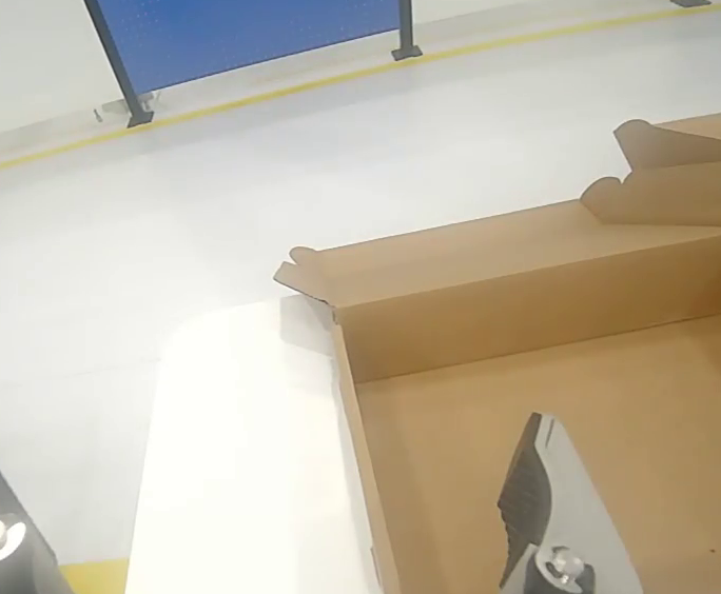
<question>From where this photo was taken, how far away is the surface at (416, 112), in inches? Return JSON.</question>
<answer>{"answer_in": 97.1}</answer>
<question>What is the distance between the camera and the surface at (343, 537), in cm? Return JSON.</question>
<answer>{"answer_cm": 31.1}</answer>
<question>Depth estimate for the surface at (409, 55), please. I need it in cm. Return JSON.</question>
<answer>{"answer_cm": 295.5}</answer>
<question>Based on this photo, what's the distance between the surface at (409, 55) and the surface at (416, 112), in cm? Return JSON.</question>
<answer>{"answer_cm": 66.2}</answer>
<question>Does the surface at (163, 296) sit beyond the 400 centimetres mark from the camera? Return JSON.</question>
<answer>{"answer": false}</answer>
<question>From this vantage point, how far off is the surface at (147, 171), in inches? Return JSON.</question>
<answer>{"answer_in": 95.6}</answer>
